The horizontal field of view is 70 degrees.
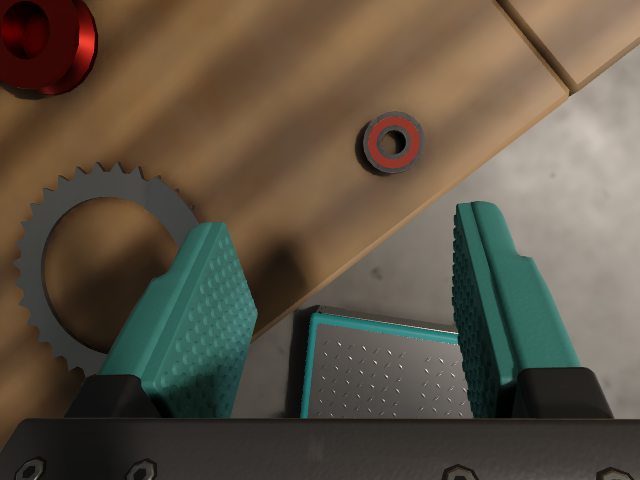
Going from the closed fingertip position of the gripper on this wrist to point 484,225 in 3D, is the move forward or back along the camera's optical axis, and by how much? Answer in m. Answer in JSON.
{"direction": "back", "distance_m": 0.027}

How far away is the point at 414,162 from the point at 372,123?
1.11 inches

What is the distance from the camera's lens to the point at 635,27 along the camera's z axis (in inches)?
8.11

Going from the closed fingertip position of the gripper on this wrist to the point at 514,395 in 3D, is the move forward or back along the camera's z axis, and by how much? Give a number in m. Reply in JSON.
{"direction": "back", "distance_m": 0.055}

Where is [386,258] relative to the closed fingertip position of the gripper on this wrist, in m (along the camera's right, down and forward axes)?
(0.157, 0.038, 0.985)

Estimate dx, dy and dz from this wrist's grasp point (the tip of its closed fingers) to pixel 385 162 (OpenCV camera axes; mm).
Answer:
(25, -46, 93)

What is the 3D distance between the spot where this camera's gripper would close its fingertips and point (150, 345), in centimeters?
5.9

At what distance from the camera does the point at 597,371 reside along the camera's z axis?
1.055m

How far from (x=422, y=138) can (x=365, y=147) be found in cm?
2.8

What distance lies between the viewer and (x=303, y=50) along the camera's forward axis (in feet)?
0.765

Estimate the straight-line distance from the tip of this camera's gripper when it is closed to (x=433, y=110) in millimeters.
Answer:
128

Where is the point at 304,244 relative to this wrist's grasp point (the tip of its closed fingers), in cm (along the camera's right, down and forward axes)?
(-1.5, -0.5, 11.3)

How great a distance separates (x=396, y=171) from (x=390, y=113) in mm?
28

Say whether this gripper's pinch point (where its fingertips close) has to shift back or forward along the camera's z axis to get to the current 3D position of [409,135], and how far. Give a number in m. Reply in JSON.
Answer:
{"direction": "forward", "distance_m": 0.089}

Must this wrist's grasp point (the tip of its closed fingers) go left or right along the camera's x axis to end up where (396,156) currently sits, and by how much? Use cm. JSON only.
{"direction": "right", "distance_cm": 3.0}

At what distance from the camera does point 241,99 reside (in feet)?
0.793

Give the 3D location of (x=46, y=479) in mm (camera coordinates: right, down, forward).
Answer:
(-39, 35, 65)

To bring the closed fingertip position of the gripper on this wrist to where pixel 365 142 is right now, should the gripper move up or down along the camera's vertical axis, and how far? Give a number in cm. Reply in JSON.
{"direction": "up", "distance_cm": 5.5}

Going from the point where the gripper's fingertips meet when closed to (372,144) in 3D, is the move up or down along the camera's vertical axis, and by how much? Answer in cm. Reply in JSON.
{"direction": "up", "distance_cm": 5.4}

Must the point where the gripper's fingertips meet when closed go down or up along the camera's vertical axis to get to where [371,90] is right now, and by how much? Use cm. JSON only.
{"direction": "up", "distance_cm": 8.3}
